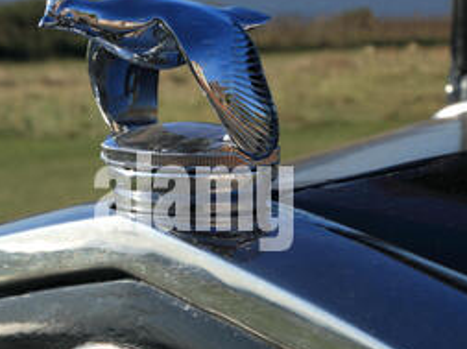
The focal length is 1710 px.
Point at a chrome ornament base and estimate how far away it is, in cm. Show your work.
Position in the image: (189, 178)
Opposite edges: (102, 157), (270, 198)
Size in the image = √((270 - 102)² + (198 - 157)²) = 173 px
Actual size ≈ 7.0 cm
Distance from the camera = focal length × actual size / size in the image = 1710 × 7.0 / 173 = 69.2 cm
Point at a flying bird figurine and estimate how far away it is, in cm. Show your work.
Position in the image: (165, 48)
Opposite edges: (47, 8), (274, 104)
Size in the image = √((274 - 47)² + (104 - 8)²) = 246 px
Actual size ≈ 9.9 cm
Distance from the camera = focal length × actual size / size in the image = 1710 × 9.9 / 246 = 68.8 cm
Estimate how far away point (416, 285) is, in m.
0.663
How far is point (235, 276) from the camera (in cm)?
66.8
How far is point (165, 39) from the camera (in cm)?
69.1
